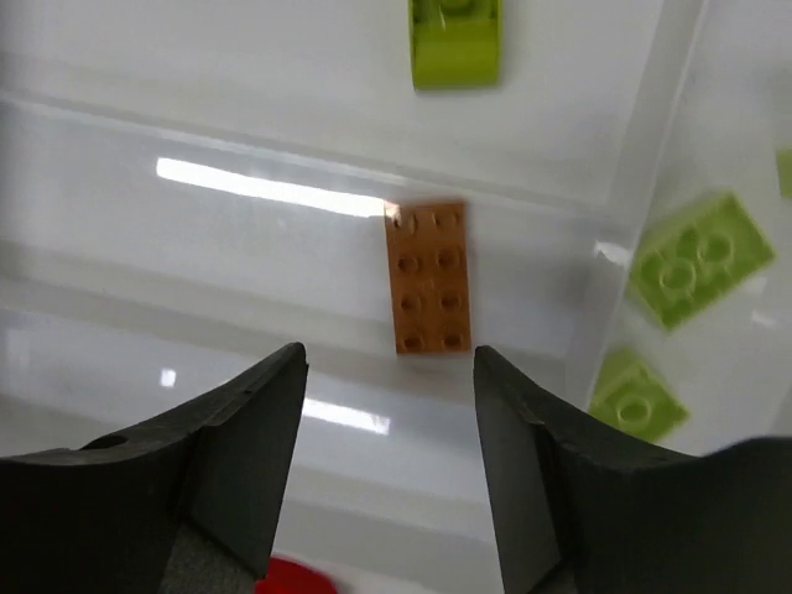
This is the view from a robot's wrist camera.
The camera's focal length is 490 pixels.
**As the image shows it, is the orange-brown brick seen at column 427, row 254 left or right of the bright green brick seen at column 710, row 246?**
Left

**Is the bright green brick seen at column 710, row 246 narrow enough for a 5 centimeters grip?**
Yes

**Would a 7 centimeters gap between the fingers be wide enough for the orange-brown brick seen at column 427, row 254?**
Yes

